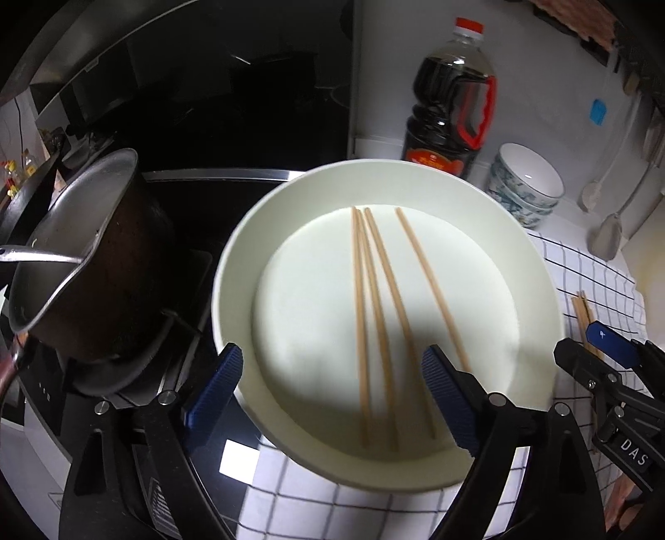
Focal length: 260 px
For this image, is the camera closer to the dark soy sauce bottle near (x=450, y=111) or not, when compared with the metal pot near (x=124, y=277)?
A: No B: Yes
A
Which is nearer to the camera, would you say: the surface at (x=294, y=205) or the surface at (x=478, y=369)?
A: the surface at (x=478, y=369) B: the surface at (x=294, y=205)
A
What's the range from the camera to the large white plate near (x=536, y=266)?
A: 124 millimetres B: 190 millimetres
B
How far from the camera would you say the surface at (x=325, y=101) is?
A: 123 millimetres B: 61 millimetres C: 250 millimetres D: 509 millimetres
C
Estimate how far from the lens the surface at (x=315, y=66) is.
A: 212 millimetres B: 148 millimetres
A
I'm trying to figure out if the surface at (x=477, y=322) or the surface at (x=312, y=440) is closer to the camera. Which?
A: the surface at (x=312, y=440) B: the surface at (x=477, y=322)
A
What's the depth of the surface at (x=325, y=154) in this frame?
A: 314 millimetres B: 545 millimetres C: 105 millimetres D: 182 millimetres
A
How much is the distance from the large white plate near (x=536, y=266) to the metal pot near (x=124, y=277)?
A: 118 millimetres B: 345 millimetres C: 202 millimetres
B
